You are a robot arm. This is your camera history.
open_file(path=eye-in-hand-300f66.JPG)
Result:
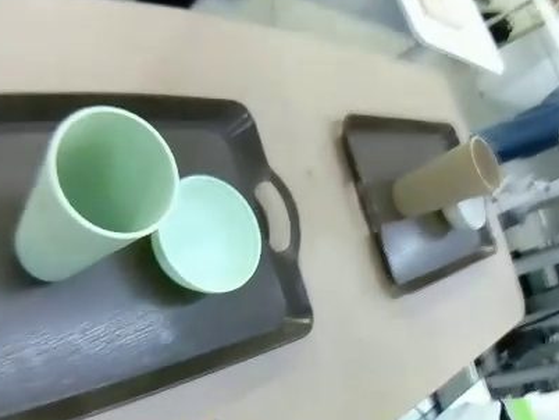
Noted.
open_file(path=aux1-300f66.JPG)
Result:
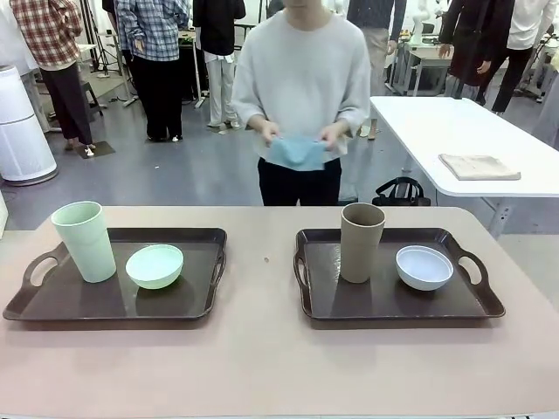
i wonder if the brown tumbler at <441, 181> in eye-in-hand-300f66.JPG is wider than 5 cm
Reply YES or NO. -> YES
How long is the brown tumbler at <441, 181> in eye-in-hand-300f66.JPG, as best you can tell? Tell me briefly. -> Estimated 17.4 cm.
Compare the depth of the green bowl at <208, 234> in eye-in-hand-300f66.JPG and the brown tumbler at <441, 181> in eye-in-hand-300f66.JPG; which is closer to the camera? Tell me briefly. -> The green bowl is closer to the camera.
